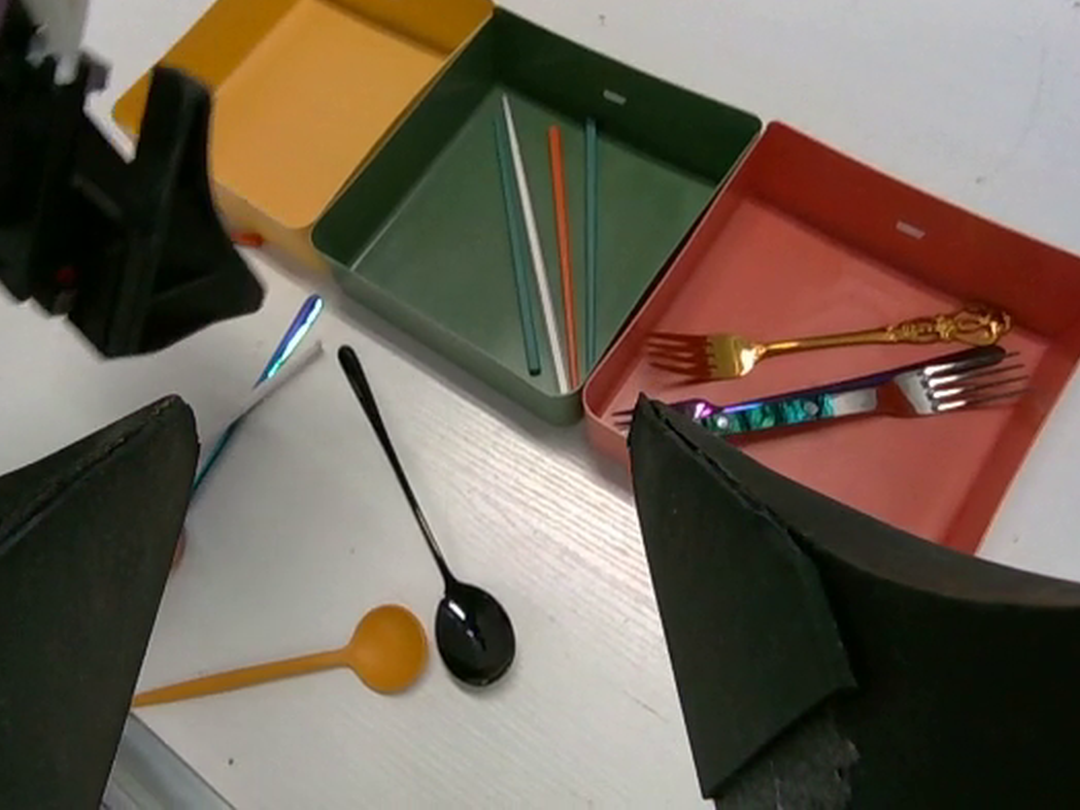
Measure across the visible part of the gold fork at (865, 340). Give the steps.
True size ≈ 19.3 cm
Endpoints: (648, 359), (1008, 328)
Size in the image = √((1008 − 648)² + (359 − 328)²) = 361 px
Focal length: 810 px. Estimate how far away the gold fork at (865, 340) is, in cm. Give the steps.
Depth = focal length × true size ÷ size in the image = 810 × 19.3 ÷ 361 = 43.3 cm
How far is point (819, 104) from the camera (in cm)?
51.7
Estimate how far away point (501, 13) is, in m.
0.505
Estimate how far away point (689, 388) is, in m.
0.452
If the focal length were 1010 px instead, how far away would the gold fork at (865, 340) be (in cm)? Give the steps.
Depth = focal length × true size ÷ size in the image = 1010 × 19.3 ÷ 361 = 54.0 cm
